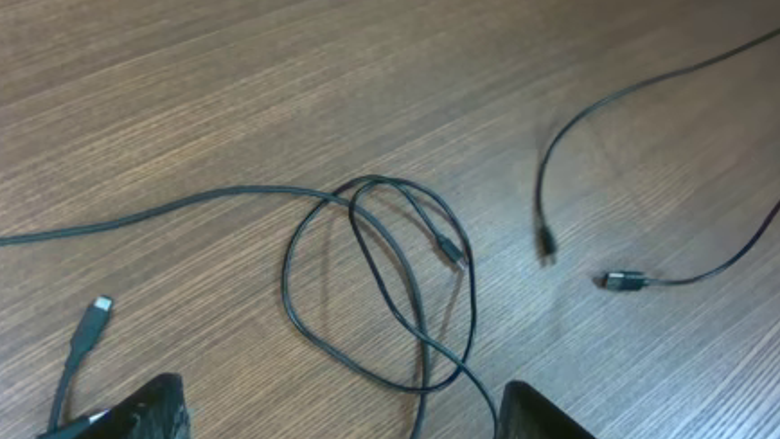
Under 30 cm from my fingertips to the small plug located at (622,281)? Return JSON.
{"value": false}
